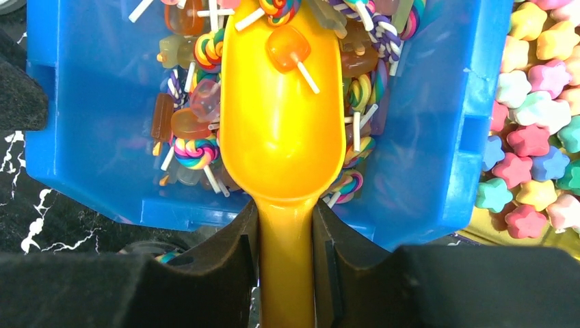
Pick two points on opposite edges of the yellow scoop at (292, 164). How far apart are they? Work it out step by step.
Physical size ≈ 5.2 cm
Edges: (224, 163), (340, 166)
Apparent size = √((340 - 224)² + (166 - 163)²) = 116 px
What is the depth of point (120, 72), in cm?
12.8
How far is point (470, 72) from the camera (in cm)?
9.4
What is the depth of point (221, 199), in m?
0.168
